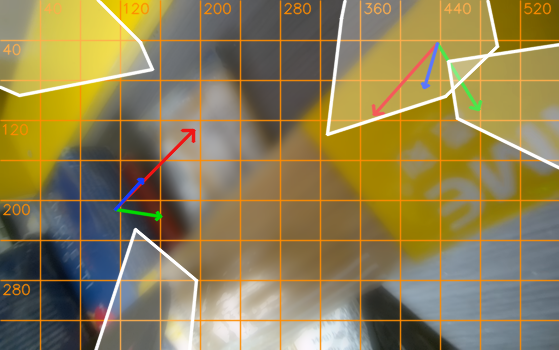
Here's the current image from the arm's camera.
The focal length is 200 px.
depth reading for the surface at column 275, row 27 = 11 centimetres
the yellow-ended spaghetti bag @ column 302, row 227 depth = 8 centimetres
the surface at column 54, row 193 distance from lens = 13 centimetres
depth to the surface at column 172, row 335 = 10 centimetres
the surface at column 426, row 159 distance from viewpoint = 6 centimetres
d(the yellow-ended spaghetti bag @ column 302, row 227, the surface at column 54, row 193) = 17 centimetres
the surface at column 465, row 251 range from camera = 10 centimetres
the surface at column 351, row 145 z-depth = 7 centimetres
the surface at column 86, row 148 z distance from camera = 14 centimetres
